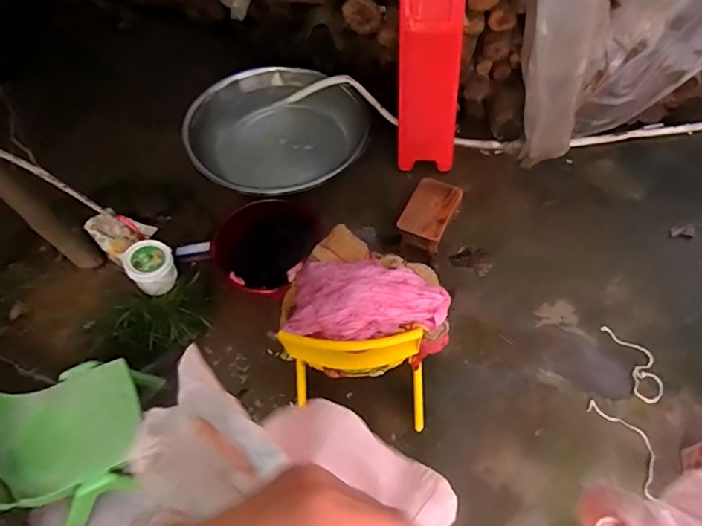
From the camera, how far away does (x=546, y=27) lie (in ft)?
4.47

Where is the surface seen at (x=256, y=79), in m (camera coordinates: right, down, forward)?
(-0.335, -0.663, 1.838)

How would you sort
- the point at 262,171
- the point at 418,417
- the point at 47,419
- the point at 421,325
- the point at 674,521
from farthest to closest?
the point at 262,171 → the point at 418,417 → the point at 47,419 → the point at 421,325 → the point at 674,521

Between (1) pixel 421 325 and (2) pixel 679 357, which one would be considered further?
(2) pixel 679 357

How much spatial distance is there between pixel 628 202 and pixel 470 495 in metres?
1.11

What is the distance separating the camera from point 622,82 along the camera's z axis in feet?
5.24

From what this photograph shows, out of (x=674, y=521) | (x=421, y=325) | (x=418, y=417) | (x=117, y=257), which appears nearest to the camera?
(x=674, y=521)

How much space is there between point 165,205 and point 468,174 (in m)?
1.04

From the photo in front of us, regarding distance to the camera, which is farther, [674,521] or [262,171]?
[262,171]

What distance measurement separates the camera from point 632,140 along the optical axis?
1759mm

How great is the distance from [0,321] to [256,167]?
89.7 centimetres

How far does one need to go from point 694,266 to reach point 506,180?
66.7 cm

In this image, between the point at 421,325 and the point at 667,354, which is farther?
the point at 667,354

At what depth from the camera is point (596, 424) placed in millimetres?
1280

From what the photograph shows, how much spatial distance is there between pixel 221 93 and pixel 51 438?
123.1 cm

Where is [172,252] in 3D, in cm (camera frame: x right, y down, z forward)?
(-51.2, -2.9, 149.0)

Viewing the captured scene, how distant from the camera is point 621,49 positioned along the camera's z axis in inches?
62.05

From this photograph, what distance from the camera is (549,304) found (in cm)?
148.1

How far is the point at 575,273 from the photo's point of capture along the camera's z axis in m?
1.53

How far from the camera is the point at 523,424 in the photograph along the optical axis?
128.0cm

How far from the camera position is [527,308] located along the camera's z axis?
147.5 cm

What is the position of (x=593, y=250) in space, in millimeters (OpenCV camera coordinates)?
(795, -40, 1569)

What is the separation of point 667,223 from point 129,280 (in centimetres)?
169.9
